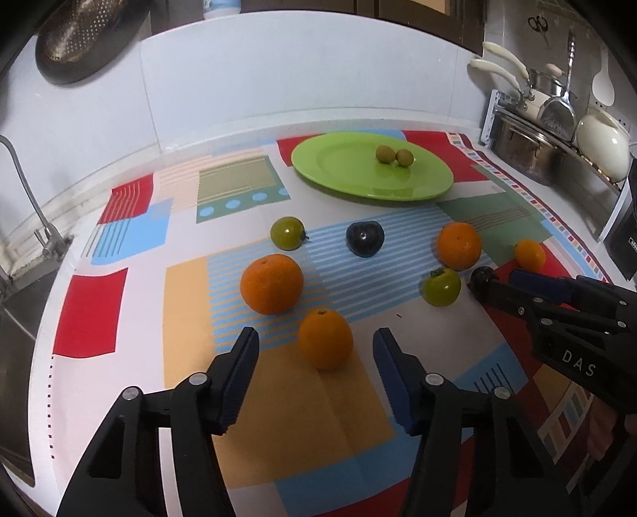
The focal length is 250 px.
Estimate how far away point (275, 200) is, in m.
0.255
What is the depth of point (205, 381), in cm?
7.0
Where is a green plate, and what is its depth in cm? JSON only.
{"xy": [341, 162], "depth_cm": 30.8}
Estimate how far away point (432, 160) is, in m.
0.304
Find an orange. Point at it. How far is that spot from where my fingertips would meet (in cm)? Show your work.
Where the fingertips would meet: at (315, 333), depth ≈ 13.1 cm
Orange: at (270, 286), depth ≈ 14.1 cm
Ahead = object depth - fingertip depth = 14.1 - 13.1 = 1.0 cm
Right of the fingertips ≈ -2.6 cm
Down from the fingertips ≈ -2.5 cm
Total distance = sqrt(ahead^2 + right^2 + down^2) = sqrt(1.0^2 + (-2.6)^2 + (-2.5)^2) = 3.7 cm
